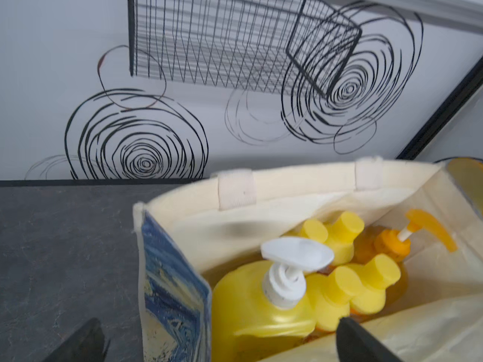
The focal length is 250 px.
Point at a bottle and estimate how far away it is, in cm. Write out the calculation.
Location: (379, 273)
Endpoints: (370, 260), (378, 311)
Span in the image = √((378 − 370)² + (311 − 260)²) = 52 px
Physical span ≈ 5.4 cm
Distance = focal length × physical span ÷ span in the image = 250 × 5.4 ÷ 52 = 26.0 cm
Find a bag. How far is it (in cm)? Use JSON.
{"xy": [474, 306], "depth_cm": 23.4}
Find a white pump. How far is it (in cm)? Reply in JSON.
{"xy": [297, 254], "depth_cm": 18.9}
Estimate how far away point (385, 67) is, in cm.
56.0
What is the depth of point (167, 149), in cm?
59.3
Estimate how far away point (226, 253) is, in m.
0.270
